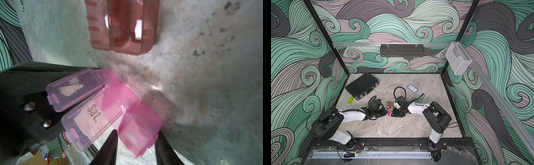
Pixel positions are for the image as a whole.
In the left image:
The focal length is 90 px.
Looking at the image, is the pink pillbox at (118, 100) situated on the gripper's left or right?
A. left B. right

A

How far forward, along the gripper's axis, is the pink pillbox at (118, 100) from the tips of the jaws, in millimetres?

10 mm

